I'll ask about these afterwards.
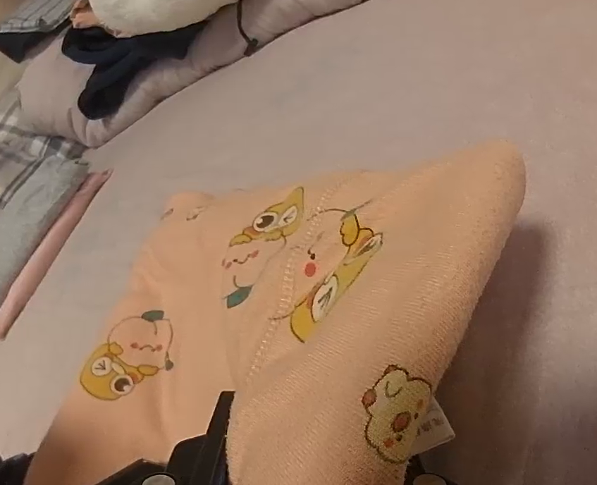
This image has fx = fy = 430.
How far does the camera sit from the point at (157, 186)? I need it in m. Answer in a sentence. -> Along the camera's viewing axis, the point at (157, 186) is 0.371 m out.
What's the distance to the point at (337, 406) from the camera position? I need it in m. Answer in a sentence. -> From the viewpoint of this photo, the point at (337, 406) is 0.072 m away.
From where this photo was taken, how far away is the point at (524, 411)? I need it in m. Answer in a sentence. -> The z-distance from the camera to the point at (524, 411) is 0.091 m.
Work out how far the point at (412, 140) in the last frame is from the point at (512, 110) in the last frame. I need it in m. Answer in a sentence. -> As the crow flies, the point at (412, 140) in the last frame to the point at (512, 110) in the last frame is 0.048 m.
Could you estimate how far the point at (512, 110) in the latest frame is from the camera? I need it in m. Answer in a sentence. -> In camera coordinates, the point at (512, 110) in the latest frame has a depth of 0.163 m.
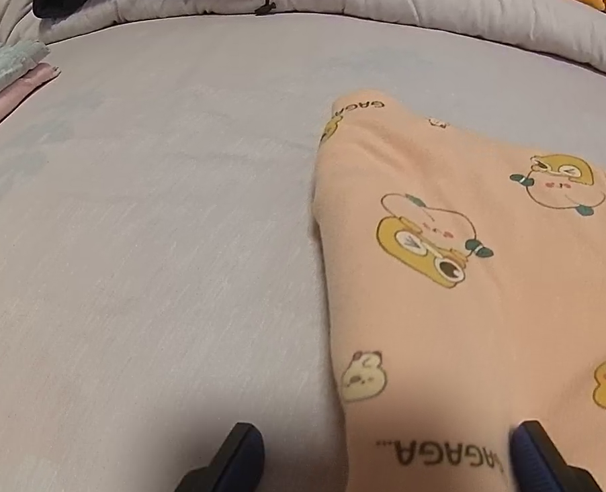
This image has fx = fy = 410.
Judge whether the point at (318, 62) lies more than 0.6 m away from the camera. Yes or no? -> no
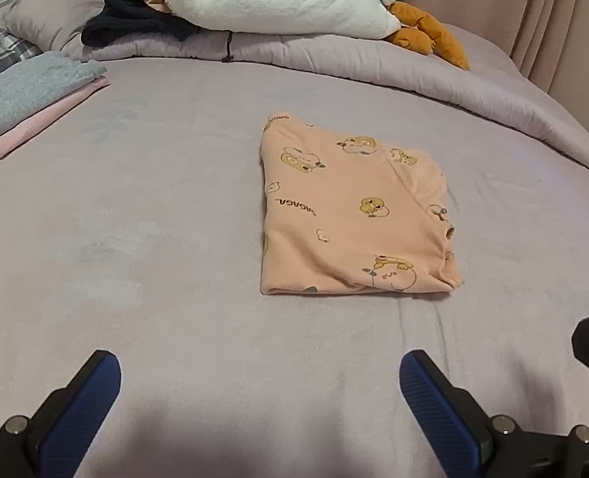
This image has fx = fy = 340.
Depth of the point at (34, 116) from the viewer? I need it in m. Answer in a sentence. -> From the viewpoint of this photo, the point at (34, 116) is 0.354 m away.
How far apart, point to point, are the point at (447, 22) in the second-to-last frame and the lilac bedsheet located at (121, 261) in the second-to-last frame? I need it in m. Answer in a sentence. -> The real-world distance between the point at (447, 22) in the second-to-last frame and the lilac bedsheet located at (121, 261) in the second-to-last frame is approximately 0.410 m.
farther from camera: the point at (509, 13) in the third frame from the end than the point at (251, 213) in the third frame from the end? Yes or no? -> yes
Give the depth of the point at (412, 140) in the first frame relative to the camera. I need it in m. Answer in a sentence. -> The range from the camera to the point at (412, 140) in the first frame is 0.191 m.
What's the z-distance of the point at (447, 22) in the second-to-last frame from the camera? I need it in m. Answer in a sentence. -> From where the picture was taken, the point at (447, 22) in the second-to-last frame is about 0.393 m away.
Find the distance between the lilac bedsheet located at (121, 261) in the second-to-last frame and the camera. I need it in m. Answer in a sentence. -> The lilac bedsheet located at (121, 261) in the second-to-last frame lies at roughly 0.168 m from the camera.
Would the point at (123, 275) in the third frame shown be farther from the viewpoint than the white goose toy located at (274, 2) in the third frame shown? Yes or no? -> no
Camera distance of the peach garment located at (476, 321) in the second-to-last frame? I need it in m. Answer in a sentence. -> The distance from the camera to the peach garment located at (476, 321) in the second-to-last frame comes out to 0.109 m.
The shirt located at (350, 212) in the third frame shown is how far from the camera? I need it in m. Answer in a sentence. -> The distance from the camera to the shirt located at (350, 212) in the third frame shown is 0.295 m.
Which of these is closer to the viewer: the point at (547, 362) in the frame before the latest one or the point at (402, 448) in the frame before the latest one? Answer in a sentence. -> In the comparison between the point at (547, 362) in the frame before the latest one and the point at (402, 448) in the frame before the latest one, the closer to the camera is the point at (402, 448) in the frame before the latest one.
